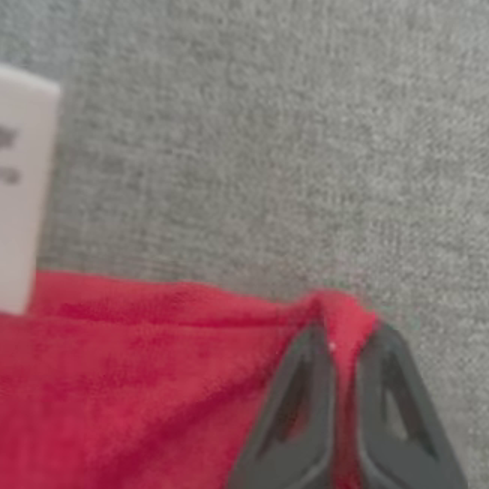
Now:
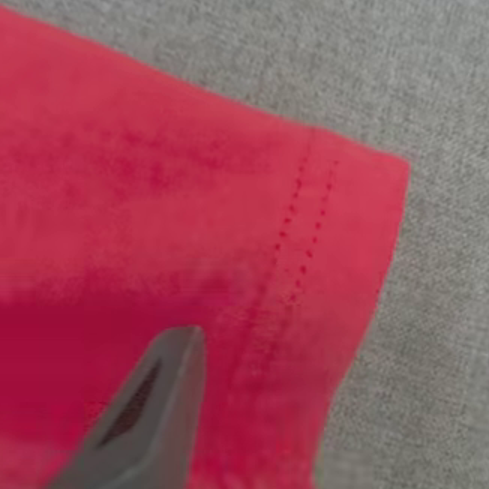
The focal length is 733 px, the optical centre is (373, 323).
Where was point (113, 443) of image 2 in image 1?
on the gripper
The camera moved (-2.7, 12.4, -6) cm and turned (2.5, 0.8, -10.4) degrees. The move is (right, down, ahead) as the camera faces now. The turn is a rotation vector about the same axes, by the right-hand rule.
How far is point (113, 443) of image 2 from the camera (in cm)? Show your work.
Match in image 1: it moves with the camera, so can't triangulate
Depth by eye ≈ 8.6 cm
